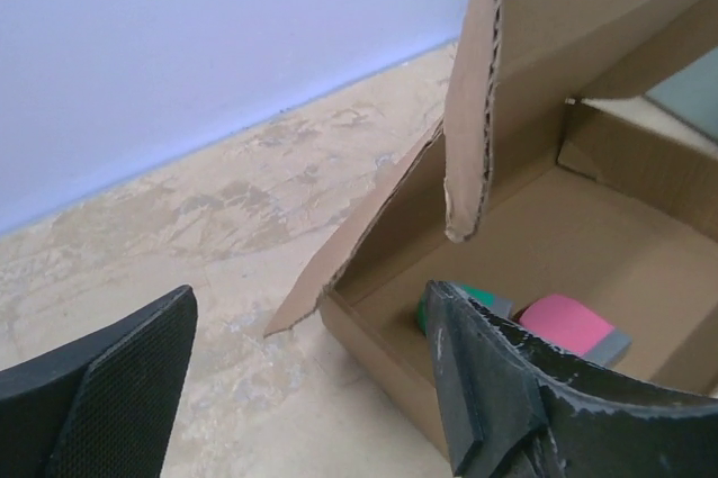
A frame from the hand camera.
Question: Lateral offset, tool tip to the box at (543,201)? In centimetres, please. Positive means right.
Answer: +17.1

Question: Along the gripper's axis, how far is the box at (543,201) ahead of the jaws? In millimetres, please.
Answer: 186

